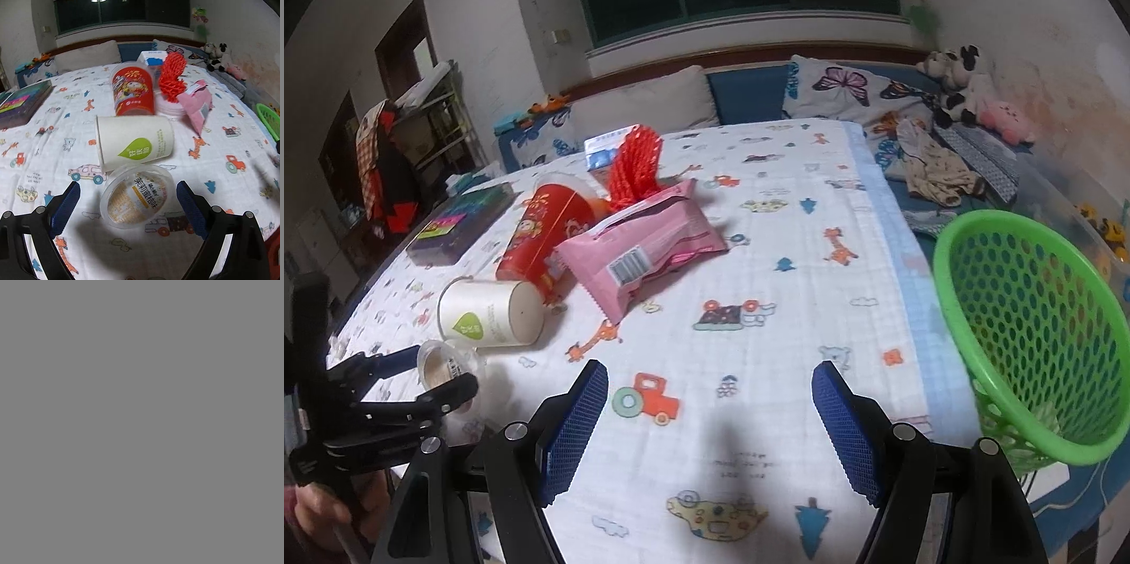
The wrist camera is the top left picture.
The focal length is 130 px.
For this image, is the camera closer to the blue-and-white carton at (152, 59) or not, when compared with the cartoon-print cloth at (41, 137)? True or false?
False.
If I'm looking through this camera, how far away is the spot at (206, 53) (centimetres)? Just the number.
110.7
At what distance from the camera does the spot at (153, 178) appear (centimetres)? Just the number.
10.8
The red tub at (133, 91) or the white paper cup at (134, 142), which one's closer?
white paper cup
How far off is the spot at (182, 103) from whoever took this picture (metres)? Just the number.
0.183
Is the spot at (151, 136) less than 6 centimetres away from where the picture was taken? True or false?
False.
